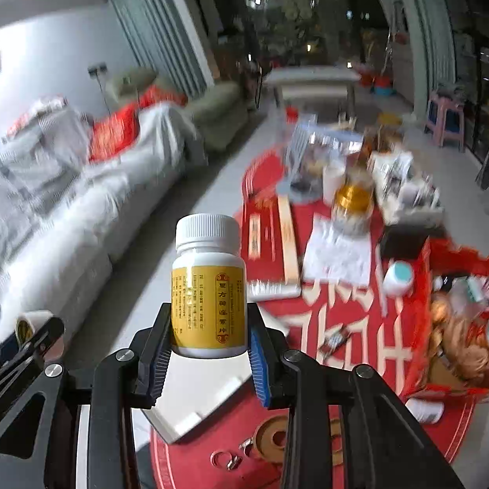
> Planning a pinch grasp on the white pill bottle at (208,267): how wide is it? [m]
Best guess: 0.031 metres.
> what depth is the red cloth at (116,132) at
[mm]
It's about 1306 millimetres away.
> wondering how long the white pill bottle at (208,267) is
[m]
Probably 0.061 metres.
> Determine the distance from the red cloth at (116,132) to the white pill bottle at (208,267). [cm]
Looks like 152.6 centimetres.
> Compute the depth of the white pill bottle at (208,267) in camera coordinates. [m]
The camera is 0.096 metres from the white pill bottle at (208,267).
